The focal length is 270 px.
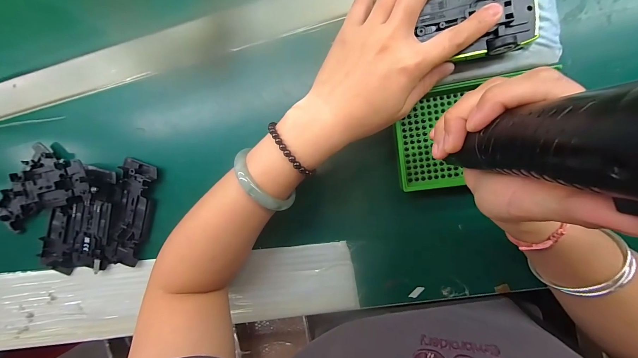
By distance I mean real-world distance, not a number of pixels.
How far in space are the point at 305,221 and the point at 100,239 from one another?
0.246 m

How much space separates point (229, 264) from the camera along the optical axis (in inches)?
10.51

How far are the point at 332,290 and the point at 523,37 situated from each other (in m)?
0.286

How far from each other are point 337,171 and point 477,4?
0.608 feet

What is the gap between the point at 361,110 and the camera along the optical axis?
0.203 m

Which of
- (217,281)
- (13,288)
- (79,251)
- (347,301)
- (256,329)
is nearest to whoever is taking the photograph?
(217,281)

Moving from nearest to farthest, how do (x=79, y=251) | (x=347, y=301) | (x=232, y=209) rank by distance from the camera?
(x=232, y=209)
(x=347, y=301)
(x=79, y=251)

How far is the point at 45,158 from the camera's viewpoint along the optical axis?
12.62 inches

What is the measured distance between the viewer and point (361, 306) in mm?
297

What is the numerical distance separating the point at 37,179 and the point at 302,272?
0.333 m

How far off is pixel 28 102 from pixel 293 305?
16.04 inches

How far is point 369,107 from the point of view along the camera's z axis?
202mm

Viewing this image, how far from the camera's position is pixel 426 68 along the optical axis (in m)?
0.197

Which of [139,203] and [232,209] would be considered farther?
[139,203]

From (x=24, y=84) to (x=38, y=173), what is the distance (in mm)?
109

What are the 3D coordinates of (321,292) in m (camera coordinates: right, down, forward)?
(0.003, 0.126, 0.301)

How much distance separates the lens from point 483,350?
0.603 feet

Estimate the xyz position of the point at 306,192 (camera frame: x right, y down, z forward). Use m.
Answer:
(-0.015, 0.016, 0.307)

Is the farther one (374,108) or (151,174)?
(151,174)

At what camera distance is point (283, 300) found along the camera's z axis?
0.313m

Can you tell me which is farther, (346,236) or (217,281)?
(346,236)

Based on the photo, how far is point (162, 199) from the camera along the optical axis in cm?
32.7

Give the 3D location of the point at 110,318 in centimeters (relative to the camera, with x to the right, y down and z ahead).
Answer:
(-27.6, 18.5, 35.9)
